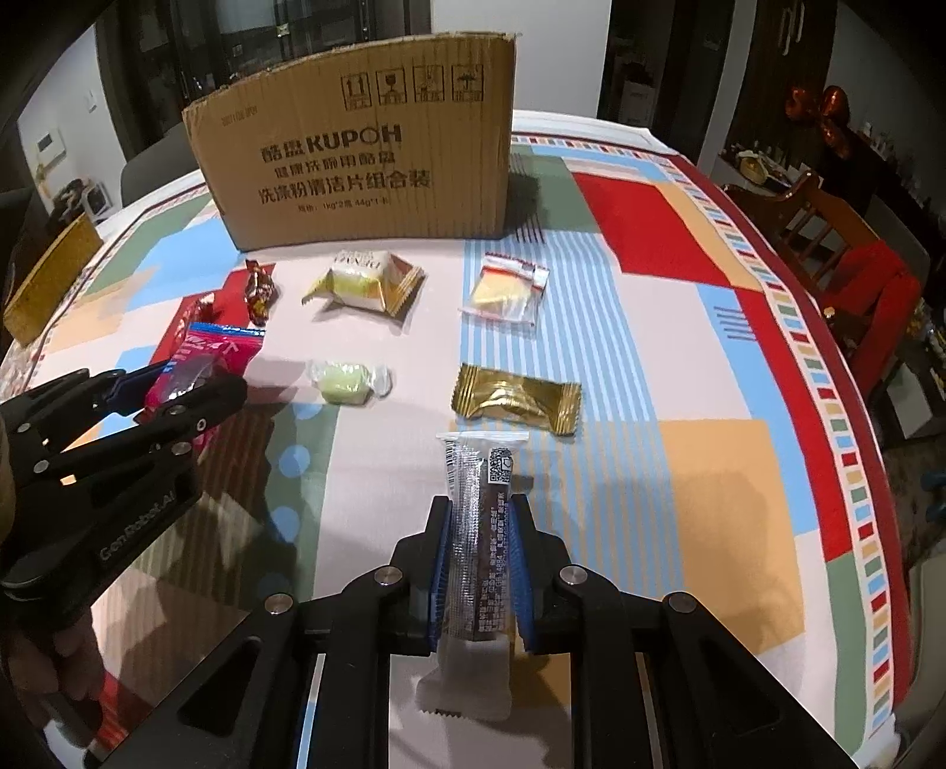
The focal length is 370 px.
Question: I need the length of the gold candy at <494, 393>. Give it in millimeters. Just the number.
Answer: 59

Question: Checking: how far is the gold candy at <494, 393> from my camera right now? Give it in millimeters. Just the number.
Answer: 168

